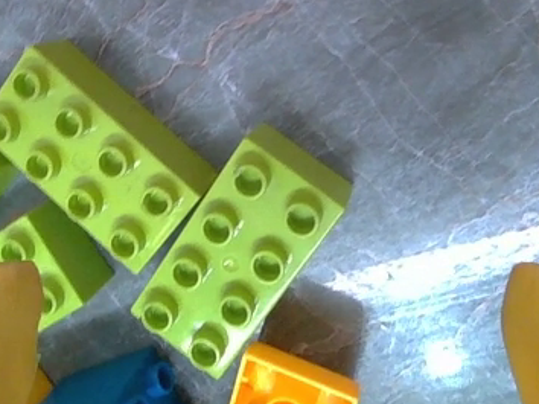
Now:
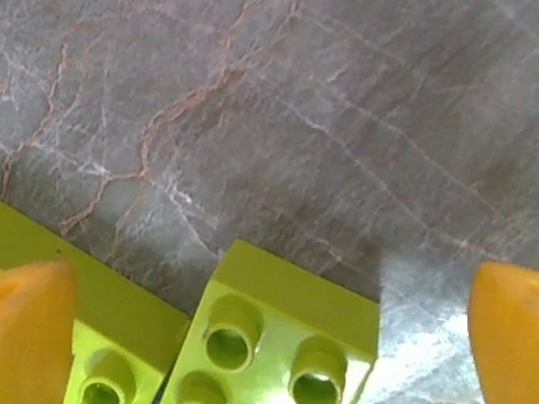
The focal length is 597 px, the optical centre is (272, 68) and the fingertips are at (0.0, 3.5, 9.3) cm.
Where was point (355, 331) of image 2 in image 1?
[335, 190]
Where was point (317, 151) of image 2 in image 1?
[332, 70]
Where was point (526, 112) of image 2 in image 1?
[481, 70]
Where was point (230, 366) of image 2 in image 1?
[248, 194]
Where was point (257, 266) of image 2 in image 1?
[276, 138]
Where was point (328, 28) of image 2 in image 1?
out of view
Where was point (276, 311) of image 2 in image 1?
[285, 167]
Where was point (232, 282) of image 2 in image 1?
[258, 143]
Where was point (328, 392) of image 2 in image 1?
[308, 224]
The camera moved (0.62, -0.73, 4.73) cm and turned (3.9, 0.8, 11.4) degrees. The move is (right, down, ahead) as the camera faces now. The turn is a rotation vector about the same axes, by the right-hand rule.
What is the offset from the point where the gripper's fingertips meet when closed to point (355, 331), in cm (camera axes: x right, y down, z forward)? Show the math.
Match in image 1: (335, 190)
Lens distortion: small
With the camera's turn undone = (335, 190) rotated by (-3.9, -0.8, -11.4) degrees = (355, 218)
Shift in y = 218 − 331 = -113 px
Pixels from centre = 218 − 68 = 150 px
Depth = (focal length × move down − pixels from centre × move ahead) ÷ shift = (597 × (-0.73) − 150 × 4.73) ÷ (-113) = (-435.81 − 709.5) ÷ (-113) = -1145.31 ÷ (-113) = 10.1 cm
Right of the camera = (x − centre x) × depth ÷ focal length = (355 − 272) × 10.1 ÷ 597 = 1.4 cm
Down from the camera = (y − centre y) × depth ÷ focal length = (331 − 68) × 10.1 ÷ 597 = 4.4 cm
From the fingertips = (right, down, depth) − fingertips = (1.4, 4.4, 10.1) − (0.0, 3.5, 9.3) = (1.4, 0.9, 0.8) cm
Is that point where the fingertips would close? maybe
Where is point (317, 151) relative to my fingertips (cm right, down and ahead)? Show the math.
Match in image 1: (332, 70)
Lens distortion: small
With the camera's turn undone = (332, 70) rotated by (-3.9, -0.8, -11.4) degrees = (327, 99)
Shift in y = 99 − 151 = -52 px
Pixels from centre = 99 − 68 = 31 px
Depth = (focal length × move down − pixels from centre × move ahead) ÷ shift = (597 × (-0.73) − 31 × 4.73) ÷ (-52) = (-435.81 − 146.63) ÷ (-52) = -582.44 ÷ (-52) = 11.2 cm
Right of the camera = (x − centre x) × depth ÷ focal length = (317 − 272) × 11.2 ÷ 597 = 0.8 cm
Down from the camera = (y − centre y) × depth ÷ focal length = (151 − 68) × 11.2 ÷ 597 = 1.6 cm
From the fingertips = (right, down, depth) − fingertips = (0.8, 1.6, 11.2) − (0.0, 3.5, 9.3) = (0.8, -1.9, 1.9) cm
Is that point where the fingertips would close? no
